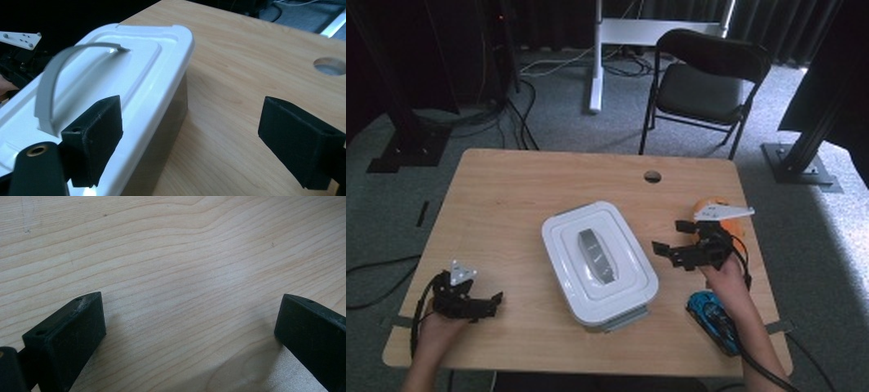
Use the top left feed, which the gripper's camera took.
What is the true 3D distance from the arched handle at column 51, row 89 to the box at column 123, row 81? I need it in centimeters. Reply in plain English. A straight line from the arched handle at column 51, row 89 to the box at column 123, row 81 would be 6.4 centimeters long.
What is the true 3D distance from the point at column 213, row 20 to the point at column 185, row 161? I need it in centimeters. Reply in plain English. A straight line from the point at column 213, row 20 to the point at column 185, row 161 would be 39.7 centimeters long.
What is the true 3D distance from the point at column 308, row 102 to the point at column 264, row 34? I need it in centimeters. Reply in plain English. A straight line from the point at column 308, row 102 to the point at column 264, row 34 would be 20.0 centimeters long.
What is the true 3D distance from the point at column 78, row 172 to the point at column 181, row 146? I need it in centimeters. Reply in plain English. A straight line from the point at column 78, row 172 to the point at column 181, row 146 would be 20.9 centimeters long.
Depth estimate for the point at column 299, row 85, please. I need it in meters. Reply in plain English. In camera coordinates, the point at column 299, row 85 has a depth of 0.297 meters.
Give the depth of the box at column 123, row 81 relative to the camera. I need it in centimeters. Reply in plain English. Looking through the camera, the box at column 123, row 81 is about 18.8 centimeters away.
